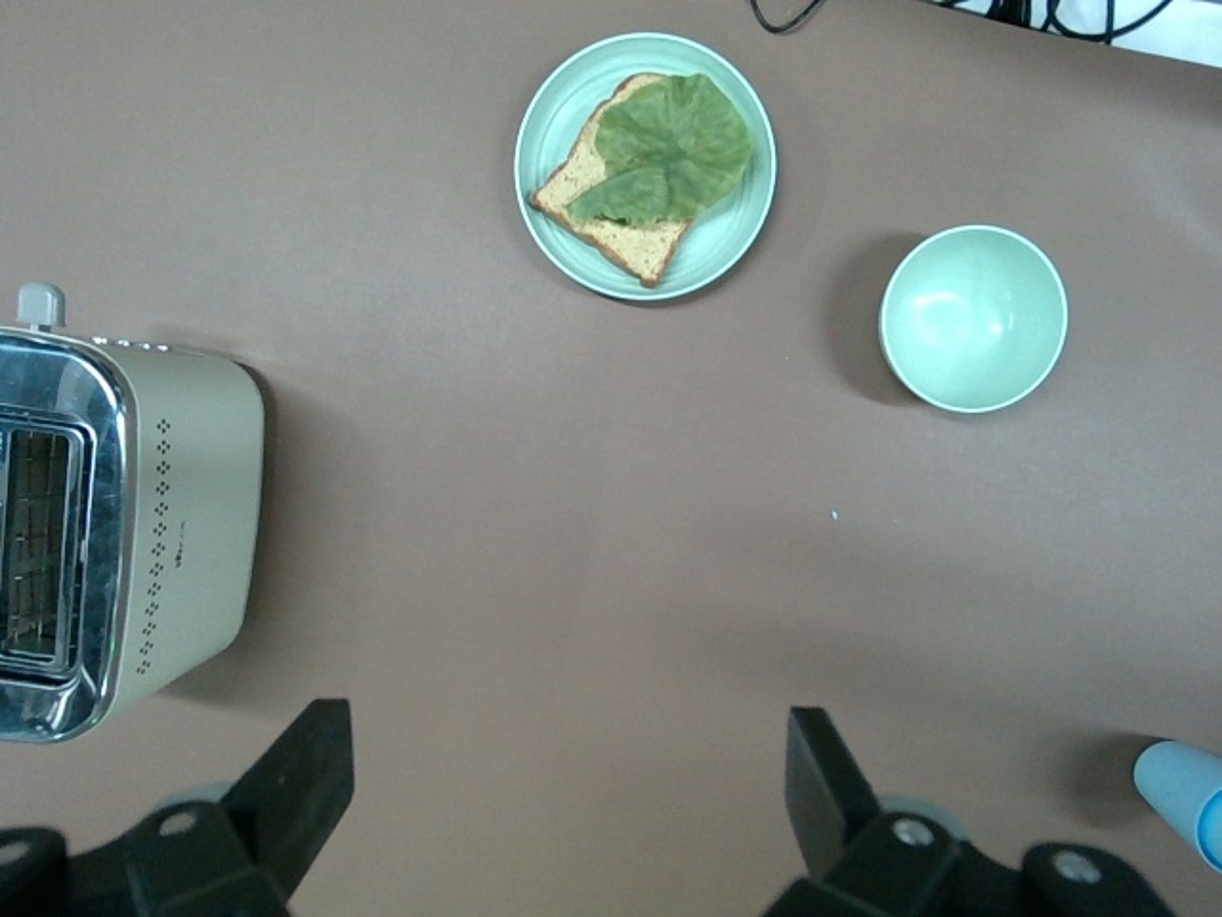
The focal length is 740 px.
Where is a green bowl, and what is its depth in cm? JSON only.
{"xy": [974, 319], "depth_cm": 57.6}
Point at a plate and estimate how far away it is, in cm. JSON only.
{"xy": [587, 77], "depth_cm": 57.0}
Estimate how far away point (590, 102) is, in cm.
57.3
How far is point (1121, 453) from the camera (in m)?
0.595
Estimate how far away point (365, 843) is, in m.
0.637
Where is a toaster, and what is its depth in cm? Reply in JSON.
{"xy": [128, 438], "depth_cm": 44.0}
